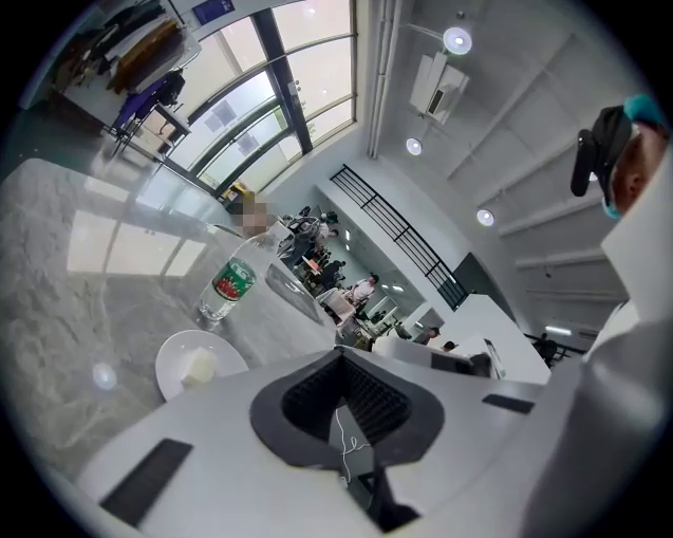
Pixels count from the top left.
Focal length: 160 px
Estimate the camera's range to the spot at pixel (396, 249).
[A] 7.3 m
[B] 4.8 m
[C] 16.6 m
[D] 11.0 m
B
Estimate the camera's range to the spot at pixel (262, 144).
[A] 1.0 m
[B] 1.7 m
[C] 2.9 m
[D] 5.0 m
C
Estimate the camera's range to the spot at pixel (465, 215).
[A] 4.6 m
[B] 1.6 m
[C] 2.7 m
A
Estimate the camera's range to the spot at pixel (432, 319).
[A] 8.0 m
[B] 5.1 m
B
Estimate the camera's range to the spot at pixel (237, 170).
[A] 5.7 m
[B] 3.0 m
B
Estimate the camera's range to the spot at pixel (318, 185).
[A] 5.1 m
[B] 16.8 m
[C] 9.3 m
A
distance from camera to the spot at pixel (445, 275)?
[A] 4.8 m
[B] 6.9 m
A
